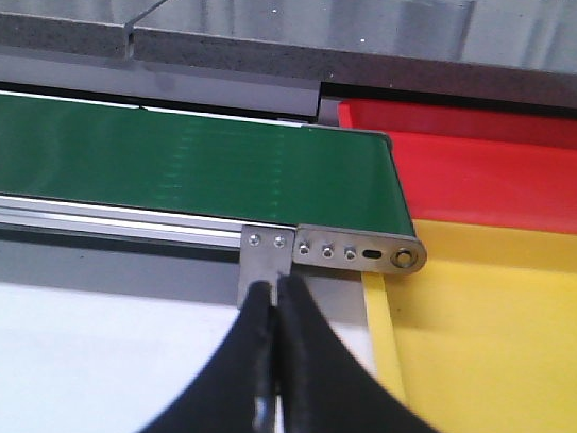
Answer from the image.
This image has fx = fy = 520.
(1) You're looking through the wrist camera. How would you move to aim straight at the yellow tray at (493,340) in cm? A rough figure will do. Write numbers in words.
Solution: fourteen centimetres to the right and fifteen centimetres down
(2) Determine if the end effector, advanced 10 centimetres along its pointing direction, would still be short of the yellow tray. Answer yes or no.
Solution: yes
